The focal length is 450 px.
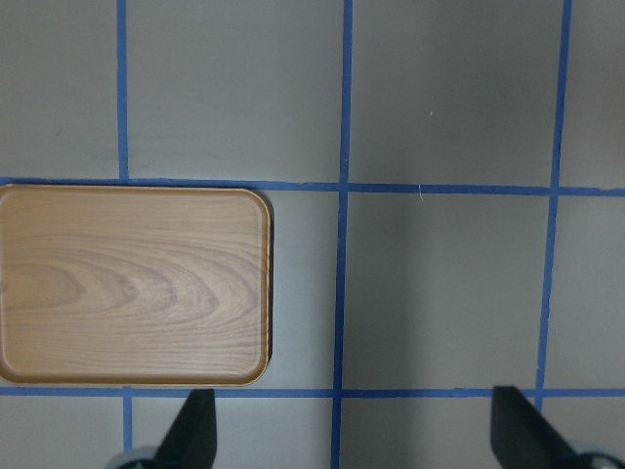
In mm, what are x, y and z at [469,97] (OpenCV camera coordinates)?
(173, -156, 508)

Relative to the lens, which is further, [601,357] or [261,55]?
[601,357]

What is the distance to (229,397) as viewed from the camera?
1.730ft

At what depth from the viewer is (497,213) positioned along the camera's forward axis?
0.52m

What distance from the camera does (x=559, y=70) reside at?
509mm

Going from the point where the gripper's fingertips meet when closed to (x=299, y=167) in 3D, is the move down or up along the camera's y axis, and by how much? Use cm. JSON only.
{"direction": "up", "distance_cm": 13.5}

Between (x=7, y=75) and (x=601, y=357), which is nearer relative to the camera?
(x=7, y=75)

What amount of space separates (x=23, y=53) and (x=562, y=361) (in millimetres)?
702

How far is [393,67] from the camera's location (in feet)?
1.64

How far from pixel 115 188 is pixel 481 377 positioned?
0.47 m

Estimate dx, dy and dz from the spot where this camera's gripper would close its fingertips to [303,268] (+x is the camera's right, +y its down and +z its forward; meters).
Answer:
(-0.026, -0.021, 0.357)

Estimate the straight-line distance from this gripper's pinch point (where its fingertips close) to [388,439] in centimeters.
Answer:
42.9

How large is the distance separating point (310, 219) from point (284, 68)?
167mm

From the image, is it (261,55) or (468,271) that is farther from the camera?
(468,271)

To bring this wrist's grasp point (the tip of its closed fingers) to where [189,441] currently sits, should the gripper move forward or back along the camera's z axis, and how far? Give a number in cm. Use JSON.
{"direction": "back", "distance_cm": 4.2}

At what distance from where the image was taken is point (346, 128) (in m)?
0.51

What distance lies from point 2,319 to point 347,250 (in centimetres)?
39.5

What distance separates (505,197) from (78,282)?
19.39 inches

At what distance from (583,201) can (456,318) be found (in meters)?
0.20

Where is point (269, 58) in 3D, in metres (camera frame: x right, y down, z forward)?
(-0.050, -0.195, 0.495)

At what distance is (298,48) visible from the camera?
0.49m

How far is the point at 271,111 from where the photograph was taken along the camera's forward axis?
50.0cm

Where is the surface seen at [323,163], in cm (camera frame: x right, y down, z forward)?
(1.0, -8.2, 50.8)

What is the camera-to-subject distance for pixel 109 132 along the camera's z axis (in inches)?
19.48

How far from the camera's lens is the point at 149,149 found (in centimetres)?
49.8
